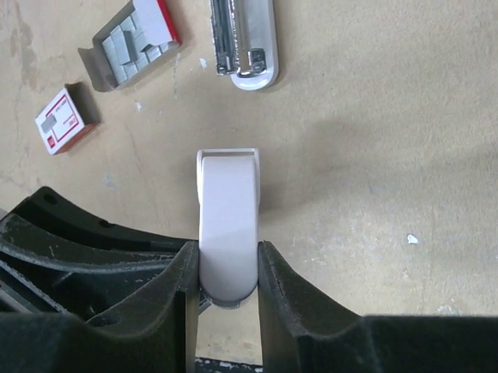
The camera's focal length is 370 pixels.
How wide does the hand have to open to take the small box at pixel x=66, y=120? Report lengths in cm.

The small box at pixel x=66, y=120 has a width of 4.0 cm.

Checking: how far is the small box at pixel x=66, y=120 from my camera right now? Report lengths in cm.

The distance between the lens and the small box at pixel x=66, y=120 is 31.6 cm.

